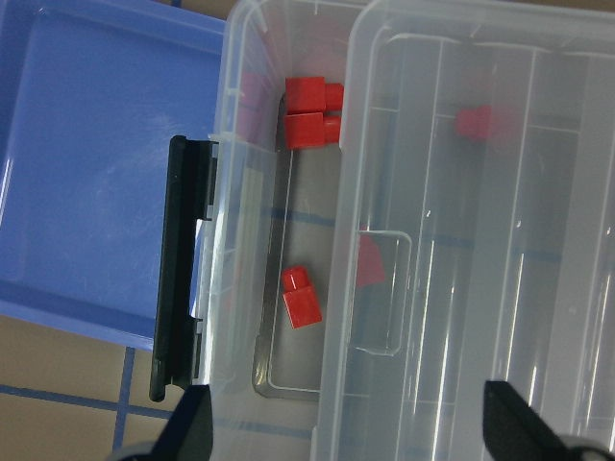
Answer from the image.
- Would the NumPy slice img[:, img.shape[1] // 2:] include the part of the shallow rectangular blue plastic tray at x=106, y=77?
= no
- To keep the part of the shallow rectangular blue plastic tray at x=106, y=77 in view, which half of the photo should you cover, the left or right?
= right
